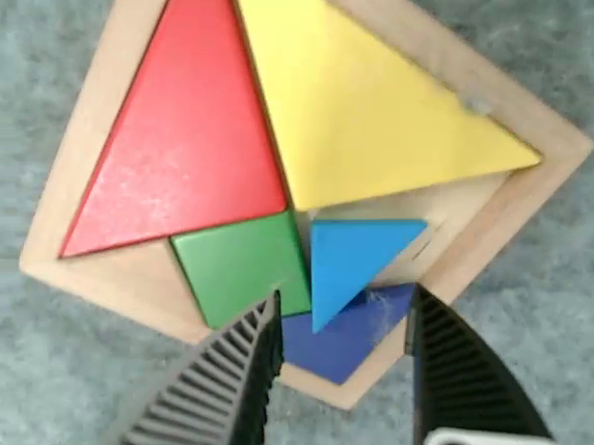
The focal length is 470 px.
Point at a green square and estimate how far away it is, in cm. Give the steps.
Location: (239, 265)
Opposite edges: (190, 284), (303, 259)
Apparent size = sqrt((303 - 190)**2 + (284 - 259)**2) = 116 px
True size ~ 3.6 cm
Depth = focal length * true size / apparent size = 470 * 3.6 / 116 = 14.6 cm
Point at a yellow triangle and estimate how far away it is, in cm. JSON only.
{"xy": [363, 104], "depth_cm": 12.3}
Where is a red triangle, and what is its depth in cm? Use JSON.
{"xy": [177, 144], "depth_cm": 12.5}
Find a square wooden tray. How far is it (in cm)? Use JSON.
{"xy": [84, 156], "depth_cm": 12.7}
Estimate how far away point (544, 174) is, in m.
0.135
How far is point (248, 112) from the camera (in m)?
0.122
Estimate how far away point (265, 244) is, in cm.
14.0
